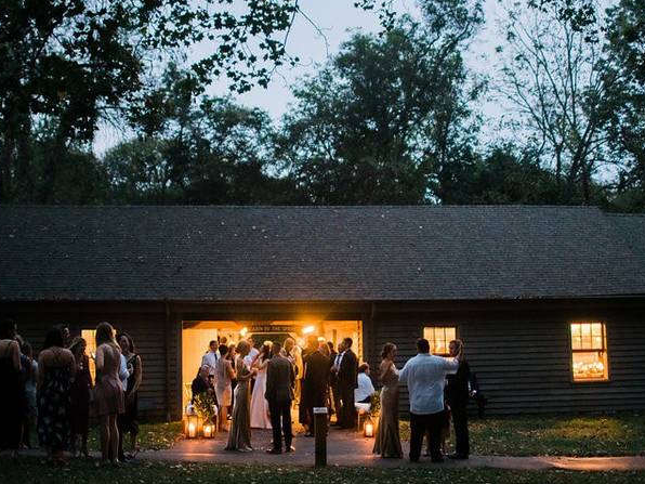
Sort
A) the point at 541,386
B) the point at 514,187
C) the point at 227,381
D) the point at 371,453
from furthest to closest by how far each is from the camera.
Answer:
the point at 514,187, the point at 541,386, the point at 227,381, the point at 371,453

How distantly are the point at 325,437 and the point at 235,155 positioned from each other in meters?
35.1

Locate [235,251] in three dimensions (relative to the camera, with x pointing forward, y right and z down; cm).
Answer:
(2469, -228, 25)

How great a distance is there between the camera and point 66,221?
84.6ft

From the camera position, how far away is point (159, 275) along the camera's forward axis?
76.5 ft

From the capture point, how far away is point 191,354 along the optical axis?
25.1 meters

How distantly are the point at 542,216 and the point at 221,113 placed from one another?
78.8 feet

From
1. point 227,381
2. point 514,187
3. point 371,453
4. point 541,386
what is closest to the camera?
point 371,453

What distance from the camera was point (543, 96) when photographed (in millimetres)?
41701

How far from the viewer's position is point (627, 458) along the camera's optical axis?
47.1 feet

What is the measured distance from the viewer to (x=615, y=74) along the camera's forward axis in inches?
1574

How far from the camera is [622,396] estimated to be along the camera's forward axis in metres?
23.8

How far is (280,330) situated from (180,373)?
2.73 m

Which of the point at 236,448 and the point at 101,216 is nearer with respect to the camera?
the point at 236,448

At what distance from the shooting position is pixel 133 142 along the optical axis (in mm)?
48740

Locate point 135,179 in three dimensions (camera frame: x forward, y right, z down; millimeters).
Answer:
(49290, -9756, -3284)

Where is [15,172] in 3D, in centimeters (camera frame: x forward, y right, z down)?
(4223, -1373, -310)

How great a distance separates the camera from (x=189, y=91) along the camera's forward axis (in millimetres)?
12060

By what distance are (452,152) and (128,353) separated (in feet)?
116

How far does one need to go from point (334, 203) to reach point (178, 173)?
8.47m

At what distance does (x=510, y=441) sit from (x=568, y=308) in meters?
7.34

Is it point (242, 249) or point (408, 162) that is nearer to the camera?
point (242, 249)

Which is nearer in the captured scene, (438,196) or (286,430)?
(286,430)
